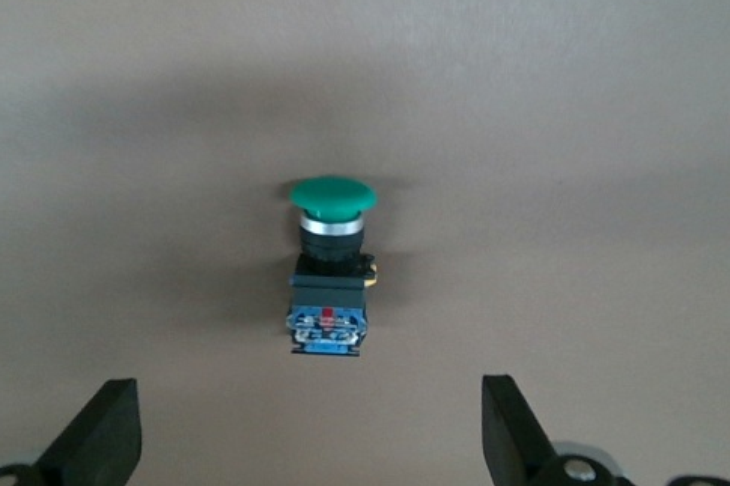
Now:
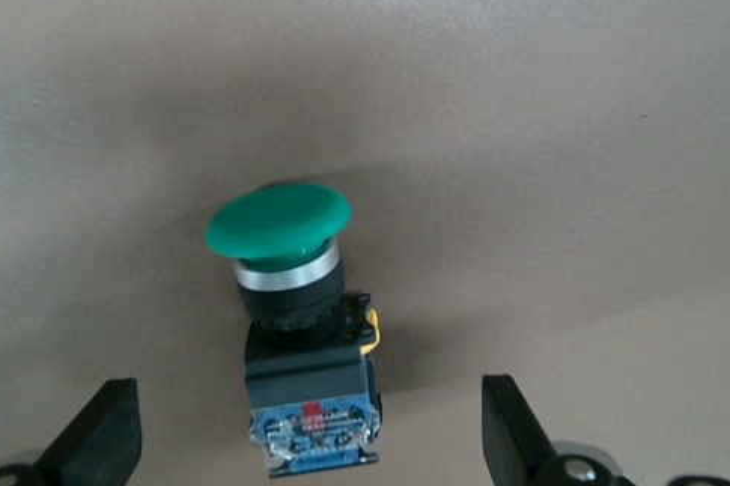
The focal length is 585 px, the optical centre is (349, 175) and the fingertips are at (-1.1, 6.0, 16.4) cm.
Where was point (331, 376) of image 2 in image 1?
[344, 294]
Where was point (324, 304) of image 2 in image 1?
[349, 250]
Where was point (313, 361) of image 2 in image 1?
[335, 283]
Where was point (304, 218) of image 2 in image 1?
[349, 196]
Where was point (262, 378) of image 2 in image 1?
[302, 287]
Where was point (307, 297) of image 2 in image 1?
[341, 242]
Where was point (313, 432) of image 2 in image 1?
[325, 328]
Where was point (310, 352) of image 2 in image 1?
[335, 277]
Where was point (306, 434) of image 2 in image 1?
[320, 328]
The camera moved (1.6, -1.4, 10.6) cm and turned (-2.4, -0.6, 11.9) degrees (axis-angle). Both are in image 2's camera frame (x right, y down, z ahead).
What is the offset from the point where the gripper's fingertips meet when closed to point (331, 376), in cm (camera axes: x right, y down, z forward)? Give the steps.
In image 1: (344, 294)
Lens distortion: small
Without the rotation = (344, 294) rotated by (2.4, 0.6, -11.9) degrees = (372, 267)
Parallax in y = 267 - 376 = -109 px
Pixels from centre = 267 - 175 = 92 px
Depth = (focal length * move down - pixels from centre * move ahead) / parallax = (585 * (-1.4) - 92 * 10.6) / (-109) = (-819 - 975.2) / (-109) = -1794.2 / (-109) = 16.5 cm
Right of the camera = (x - centre x) * depth / focal length = (331 - 349) * 16.5 / 585 = -0.5 cm
Down from the camera = (y - centre y) * depth / focal length = (376 - 175) * 16.5 / 585 = 5.7 cm
Offset = (right, down, depth) - fingertips = (-0.5, 5.7, 16.5) - (-1.1, 6.0, 16.4) = (0.6, -0.3, 0.1) cm
Would the fingertips close on that exact spot? yes
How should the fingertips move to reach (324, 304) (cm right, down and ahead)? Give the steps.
In image 1: (349, 250)
Lens distortion: small
Without the rotation = (349, 250) rotated by (2.4, 0.6, -11.9) degrees = (368, 223)
Parallax in y = 223 - 304 = -81 px
Pixels from centre = 223 - 175 = 48 px
Depth = (focal length * move down - pixels from centre * move ahead) / parallax = (585 * (-1.4) - 48 * 10.6) / (-81) = (-819 - 508.8) / (-81) = -1327.8 / (-81) = 16.4 cm
Right of the camera = (x - centre x) * depth / focal length = (324 - 349) * 16.4 / 585 = -0.7 cm
Down from the camera = (y - centre y) * depth / focal length = (304 - 175) * 16.4 / 585 = 3.6 cm
Offset = (right, down, depth) - fingertips = (-0.7, 3.6, 16.4) - (-1.1, 6.0, 16.4) = (0.4, -2.4, 0.0) cm
Would the fingertips close on that exact spot? no
